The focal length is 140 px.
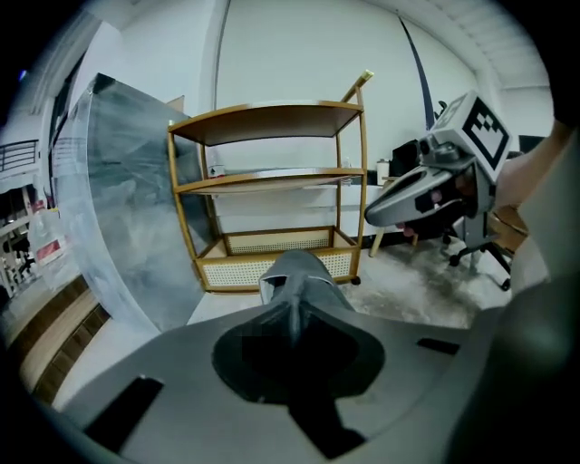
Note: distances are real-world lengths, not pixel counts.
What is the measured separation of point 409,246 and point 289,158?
1.027m

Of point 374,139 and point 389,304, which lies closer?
point 389,304

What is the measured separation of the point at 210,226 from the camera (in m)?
0.677

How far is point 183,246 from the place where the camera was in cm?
45.1

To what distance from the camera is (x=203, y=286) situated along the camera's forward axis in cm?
54.0

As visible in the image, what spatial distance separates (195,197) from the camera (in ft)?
1.800

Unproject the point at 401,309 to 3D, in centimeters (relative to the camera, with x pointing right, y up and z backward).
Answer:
(41.5, -29.3, -39.2)

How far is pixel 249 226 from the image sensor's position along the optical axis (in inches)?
29.45

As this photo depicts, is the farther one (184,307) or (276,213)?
(276,213)

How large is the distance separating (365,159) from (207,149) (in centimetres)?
75.9

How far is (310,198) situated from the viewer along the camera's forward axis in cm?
69.6

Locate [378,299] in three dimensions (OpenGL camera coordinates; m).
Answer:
(0.351, -0.271, -0.462)

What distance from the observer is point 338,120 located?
1.353 feet

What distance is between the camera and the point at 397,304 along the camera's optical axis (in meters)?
0.419

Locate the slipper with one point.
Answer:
[305, 278]

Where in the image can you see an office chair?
(490,248)

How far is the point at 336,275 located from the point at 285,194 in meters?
0.458

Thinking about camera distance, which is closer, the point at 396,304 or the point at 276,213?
the point at 396,304

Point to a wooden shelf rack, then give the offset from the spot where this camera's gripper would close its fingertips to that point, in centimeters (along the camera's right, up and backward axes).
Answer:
[273,173], offset (-6.0, 22.6, -26.9)

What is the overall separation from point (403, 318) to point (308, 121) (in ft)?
2.642
